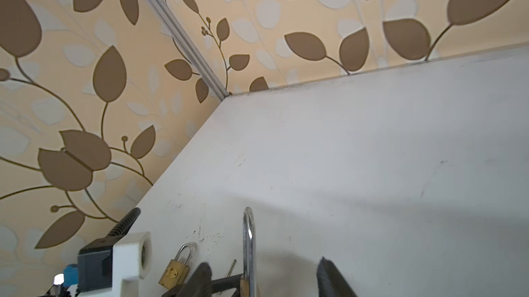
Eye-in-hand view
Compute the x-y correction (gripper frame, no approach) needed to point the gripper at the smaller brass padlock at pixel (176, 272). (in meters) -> left by 0.147 / down by 0.270
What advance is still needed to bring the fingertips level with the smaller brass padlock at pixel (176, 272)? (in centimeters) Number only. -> 19.4
